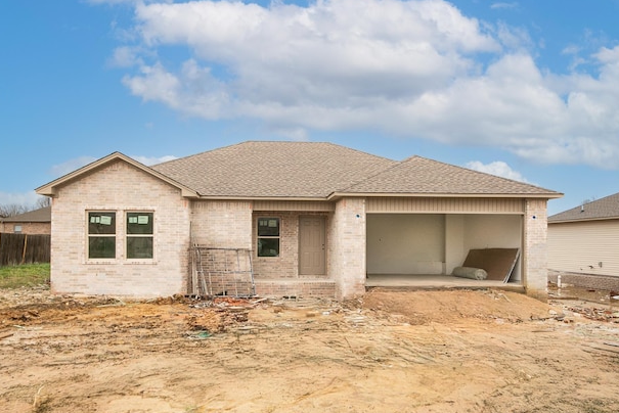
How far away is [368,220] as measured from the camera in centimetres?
2005

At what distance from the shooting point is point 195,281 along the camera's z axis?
1576cm

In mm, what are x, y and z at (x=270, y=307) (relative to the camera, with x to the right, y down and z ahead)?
(-1109, 2874, 14425)

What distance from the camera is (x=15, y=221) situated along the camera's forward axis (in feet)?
140

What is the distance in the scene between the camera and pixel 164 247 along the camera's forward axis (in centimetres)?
1535

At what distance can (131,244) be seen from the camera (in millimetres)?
15377

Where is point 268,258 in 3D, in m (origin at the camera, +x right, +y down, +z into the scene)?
(-1.42, 1.79, 17.57)

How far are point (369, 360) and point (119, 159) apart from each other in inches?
410

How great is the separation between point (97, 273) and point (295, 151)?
982 cm

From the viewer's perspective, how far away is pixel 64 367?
7.92 meters

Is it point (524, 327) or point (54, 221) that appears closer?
point (524, 327)

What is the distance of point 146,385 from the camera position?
22.9 feet

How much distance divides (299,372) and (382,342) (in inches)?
107

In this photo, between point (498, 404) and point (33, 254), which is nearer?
point (498, 404)

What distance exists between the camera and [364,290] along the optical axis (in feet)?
48.9

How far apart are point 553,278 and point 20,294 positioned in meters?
23.7

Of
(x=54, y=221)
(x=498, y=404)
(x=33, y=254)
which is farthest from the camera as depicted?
(x=33, y=254)

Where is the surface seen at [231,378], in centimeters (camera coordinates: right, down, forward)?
(-112, 249, 731)

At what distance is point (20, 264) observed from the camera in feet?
85.0

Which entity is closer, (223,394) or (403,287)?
(223,394)

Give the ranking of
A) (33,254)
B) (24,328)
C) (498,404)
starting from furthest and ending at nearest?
(33,254) > (24,328) > (498,404)

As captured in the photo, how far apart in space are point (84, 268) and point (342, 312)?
25.8 feet

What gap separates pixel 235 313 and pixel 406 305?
4630 millimetres
